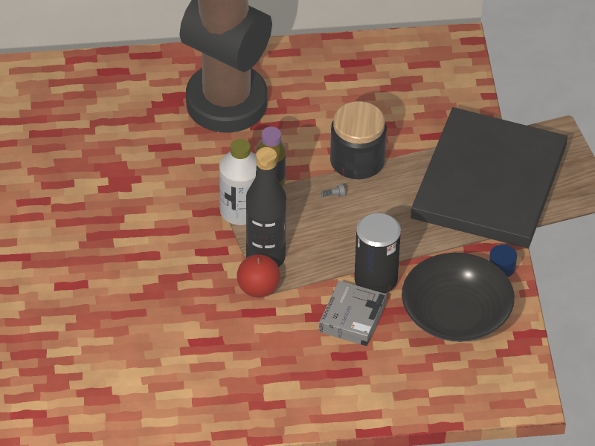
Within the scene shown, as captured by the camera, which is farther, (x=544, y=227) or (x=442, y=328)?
(x=544, y=227)

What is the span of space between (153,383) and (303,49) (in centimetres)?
72.5

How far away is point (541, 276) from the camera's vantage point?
16.568 feet

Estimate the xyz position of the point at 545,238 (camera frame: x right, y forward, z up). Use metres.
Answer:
(0.462, 5.109, -0.030)

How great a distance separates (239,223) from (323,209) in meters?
0.135

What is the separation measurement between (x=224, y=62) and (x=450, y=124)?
378 millimetres

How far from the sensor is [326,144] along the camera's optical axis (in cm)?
435.9

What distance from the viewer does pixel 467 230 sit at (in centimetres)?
423.2

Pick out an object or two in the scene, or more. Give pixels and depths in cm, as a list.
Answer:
- box (352, 313): 410.2 cm

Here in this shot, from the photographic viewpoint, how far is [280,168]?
167.65 inches

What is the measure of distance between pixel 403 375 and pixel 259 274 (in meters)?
0.264

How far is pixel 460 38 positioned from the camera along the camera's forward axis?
4518 millimetres

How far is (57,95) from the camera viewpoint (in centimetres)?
442.2

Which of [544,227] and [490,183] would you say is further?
[544,227]

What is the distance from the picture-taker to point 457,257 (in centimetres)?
416.1

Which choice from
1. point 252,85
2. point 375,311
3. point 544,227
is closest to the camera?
point 375,311

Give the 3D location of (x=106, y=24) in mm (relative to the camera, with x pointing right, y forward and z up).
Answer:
(-316, 4538, 328)

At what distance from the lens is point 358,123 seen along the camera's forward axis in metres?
4.252
